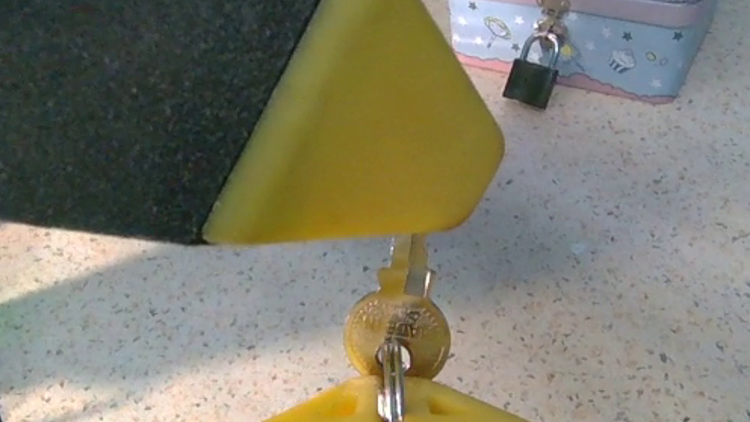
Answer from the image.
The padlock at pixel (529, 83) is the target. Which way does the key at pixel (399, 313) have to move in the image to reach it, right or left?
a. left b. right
b. right
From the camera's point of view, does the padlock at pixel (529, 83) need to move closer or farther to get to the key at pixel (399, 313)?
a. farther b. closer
b. closer
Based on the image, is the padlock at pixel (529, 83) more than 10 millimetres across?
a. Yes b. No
a. Yes
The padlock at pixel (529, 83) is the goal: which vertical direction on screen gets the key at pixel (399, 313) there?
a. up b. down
a. up
